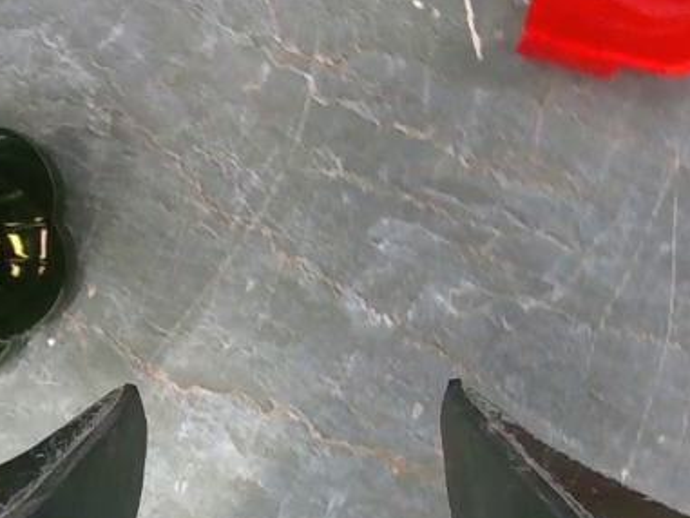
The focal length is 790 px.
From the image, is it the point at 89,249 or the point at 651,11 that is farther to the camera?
the point at 89,249

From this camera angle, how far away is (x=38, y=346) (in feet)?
0.906

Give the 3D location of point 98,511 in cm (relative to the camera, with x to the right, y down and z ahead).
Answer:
(-3.6, 3.7, 11.0)

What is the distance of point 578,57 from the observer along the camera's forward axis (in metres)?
0.252

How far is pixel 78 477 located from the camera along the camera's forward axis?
3.88 inches

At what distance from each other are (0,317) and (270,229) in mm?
96

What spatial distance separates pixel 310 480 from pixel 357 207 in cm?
9.7

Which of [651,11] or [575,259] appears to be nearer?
[651,11]

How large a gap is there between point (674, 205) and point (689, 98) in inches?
1.41

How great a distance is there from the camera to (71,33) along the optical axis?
0.280 metres

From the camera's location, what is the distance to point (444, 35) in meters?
0.275

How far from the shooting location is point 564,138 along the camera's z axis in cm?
27.2

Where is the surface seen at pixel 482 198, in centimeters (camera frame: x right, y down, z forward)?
(4.6, -2.0, 27.2)

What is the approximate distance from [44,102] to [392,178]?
12.7 cm

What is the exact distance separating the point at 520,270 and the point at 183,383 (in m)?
0.124

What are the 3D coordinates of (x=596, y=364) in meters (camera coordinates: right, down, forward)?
(0.085, 0.036, 0.269)

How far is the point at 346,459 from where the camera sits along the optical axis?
0.889ft

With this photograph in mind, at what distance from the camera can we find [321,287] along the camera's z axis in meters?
0.274

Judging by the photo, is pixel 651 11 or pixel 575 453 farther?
pixel 575 453

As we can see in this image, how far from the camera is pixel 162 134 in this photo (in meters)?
0.277

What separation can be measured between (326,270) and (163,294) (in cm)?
5.9
